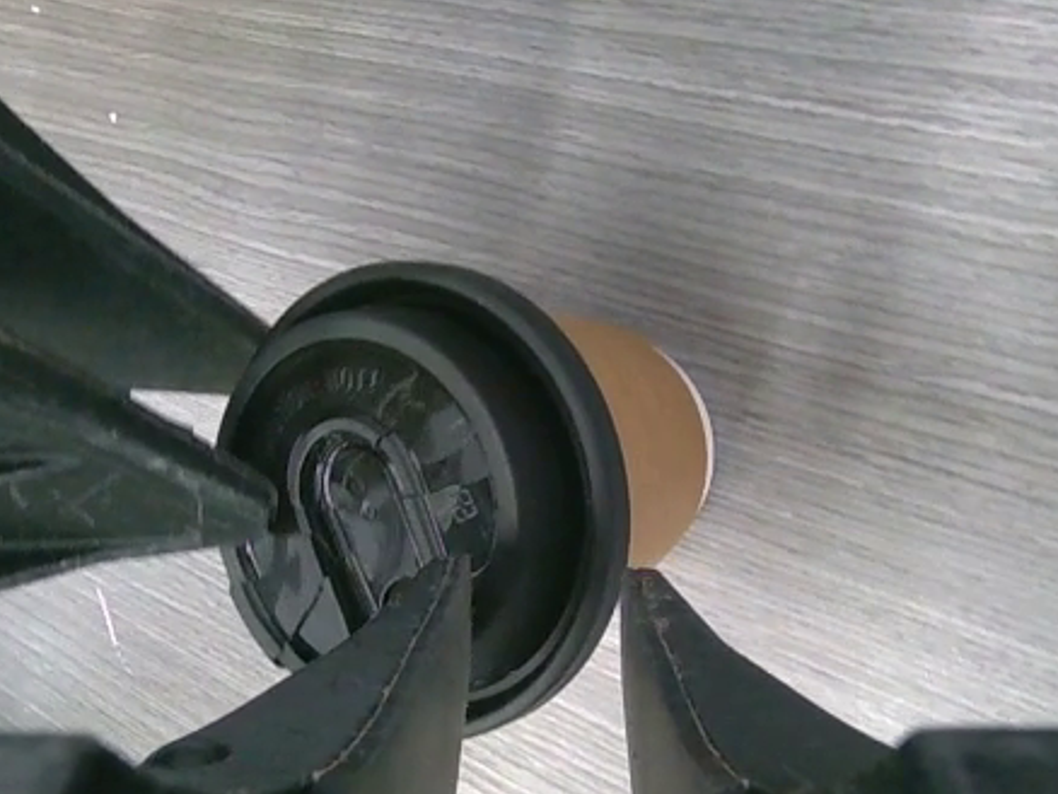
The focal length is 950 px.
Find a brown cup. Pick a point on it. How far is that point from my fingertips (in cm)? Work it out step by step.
Where the fingertips would meet: pixel (541, 593), depth ≈ 14.9 cm
Brown cup: pixel (660, 418), depth ≈ 20.5 cm
Ahead = object depth − fingertip depth = 20.5 − 14.9 = 5.6 cm
Right of the fingertips ≈ 2.5 cm
Down from the fingertips ≈ -3.1 cm
Distance = √(ahead² + right² + down²) = √(5.6² + 2.5² + (-3.1)²) = 6.9 cm
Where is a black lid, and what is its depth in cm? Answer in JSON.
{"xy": [419, 409], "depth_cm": 15.7}
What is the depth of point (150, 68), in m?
0.317
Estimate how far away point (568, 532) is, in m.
0.155
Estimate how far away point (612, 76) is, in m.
0.240
